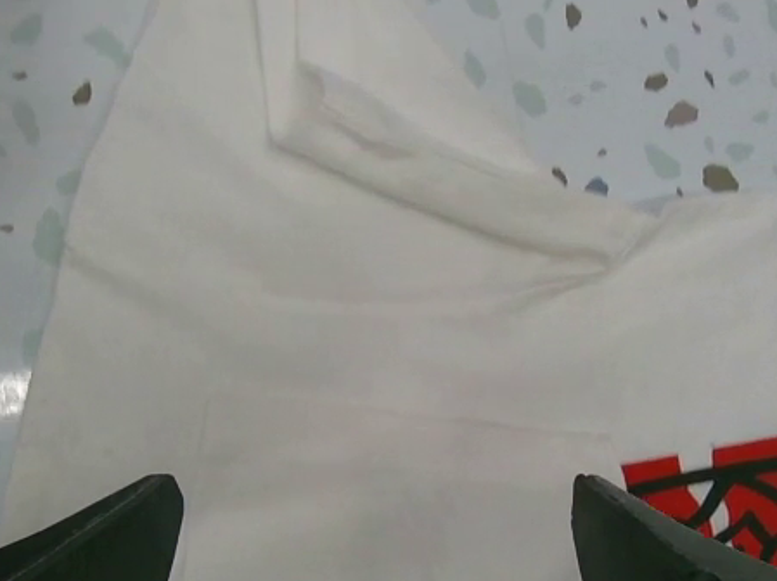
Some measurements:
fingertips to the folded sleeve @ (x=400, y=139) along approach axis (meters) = 0.194
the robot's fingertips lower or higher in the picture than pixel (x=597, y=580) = higher
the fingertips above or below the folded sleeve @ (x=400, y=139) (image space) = below
